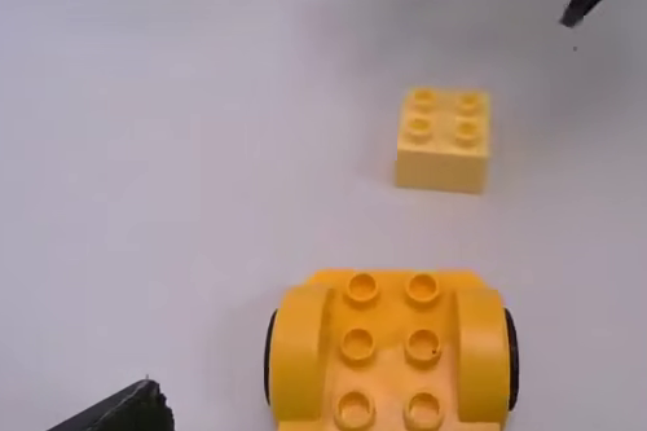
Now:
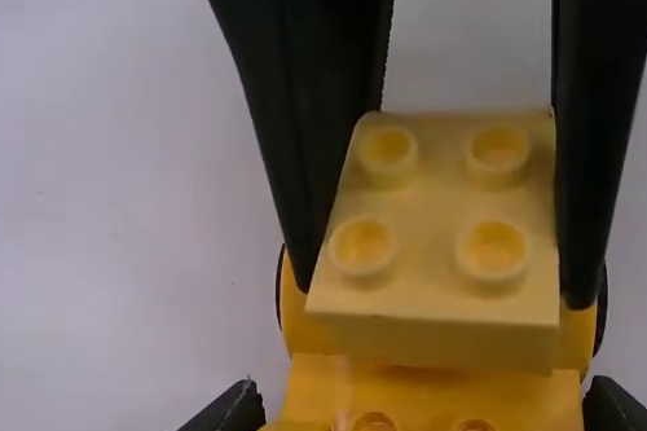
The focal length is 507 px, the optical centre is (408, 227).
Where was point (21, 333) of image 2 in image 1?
[40, 332]
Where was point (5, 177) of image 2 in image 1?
[39, 190]
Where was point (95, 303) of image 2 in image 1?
[106, 315]
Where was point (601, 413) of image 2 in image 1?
on the gripper
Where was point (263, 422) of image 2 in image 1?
on the gripper
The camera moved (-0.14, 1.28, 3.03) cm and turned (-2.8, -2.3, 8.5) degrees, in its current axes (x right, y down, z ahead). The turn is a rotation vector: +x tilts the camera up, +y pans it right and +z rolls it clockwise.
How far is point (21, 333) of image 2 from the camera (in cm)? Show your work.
Same point in image 1: (40, 332)
Lens distortion: small
Corrected for the turn = (40, 332) rotated by (2.8, 2.3, -8.5) degrees = (91, 354)
Shift in x = 91 - 21 = 70 px
Pixels from centre = 91 - 408 = -317 px
Depth = (focal length * move right - pixels from centre * move ahead) / shift = (507 * (-0.14) - (-317) * 3.03) / 70 = (-70.98 - (-960.51)) / 70 = 889.53 / 70 = 12.7 cm
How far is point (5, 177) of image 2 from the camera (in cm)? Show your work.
Same point in image 1: (39, 190)
Lens distortion: small
Corrected for the turn = (39, 190) rotated by (2.8, 2.3, -8.5) degrees = (65, 219)
Shift in x = 65 - 5 = 60 px
Pixels from centre = 65 - 408 = -343 px
Depth = (focal length * move right - pixels from centre * move ahead) / shift = (507 * (-0.14) - (-343) * 3.03) / 60 = (-70.98 - (-1039.29)) / 60 = 968.31 / 60 = 16.1 cm
